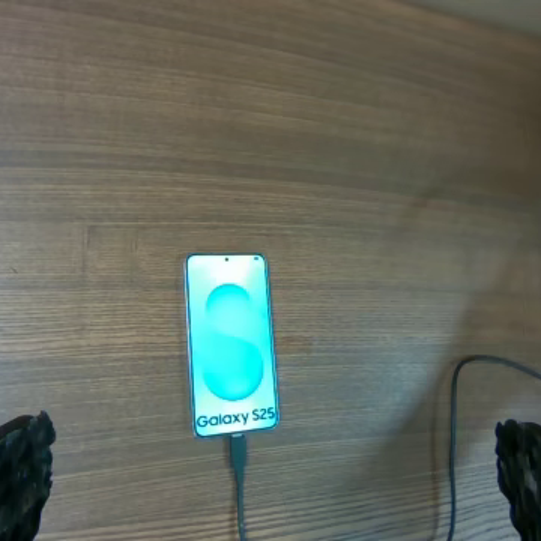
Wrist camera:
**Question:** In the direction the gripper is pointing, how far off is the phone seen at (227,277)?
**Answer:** 29.1 cm

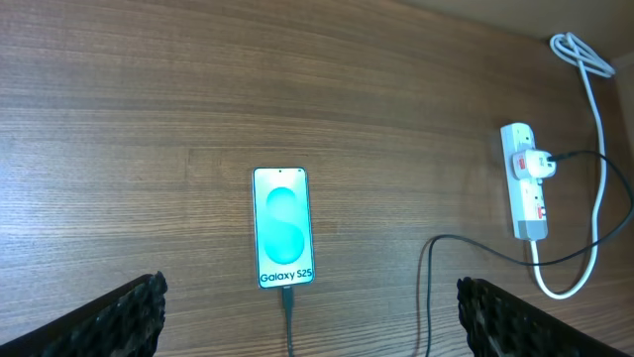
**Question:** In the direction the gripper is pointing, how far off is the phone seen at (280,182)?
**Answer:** 29.1 cm

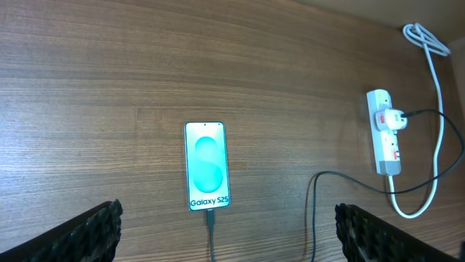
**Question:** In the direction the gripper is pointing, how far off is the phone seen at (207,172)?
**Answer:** 25.3 cm

